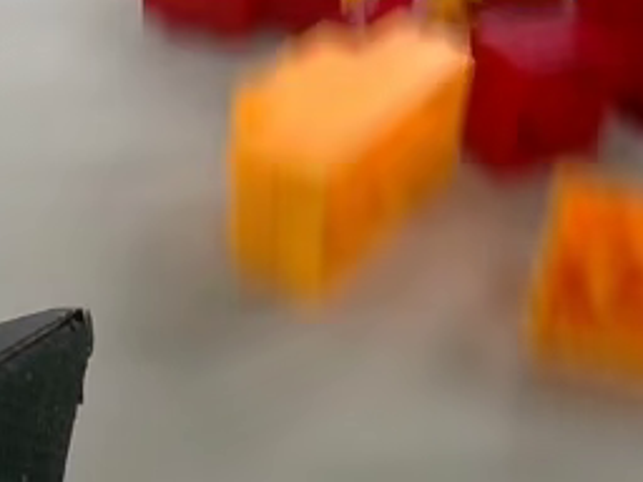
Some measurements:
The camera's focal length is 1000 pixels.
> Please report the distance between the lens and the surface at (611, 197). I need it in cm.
16.7 cm
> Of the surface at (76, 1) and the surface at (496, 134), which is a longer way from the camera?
The surface at (76, 1)
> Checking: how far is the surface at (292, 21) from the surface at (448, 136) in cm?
7.4 cm
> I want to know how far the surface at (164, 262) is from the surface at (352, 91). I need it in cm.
4.8 cm
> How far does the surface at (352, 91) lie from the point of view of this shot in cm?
18.6 cm
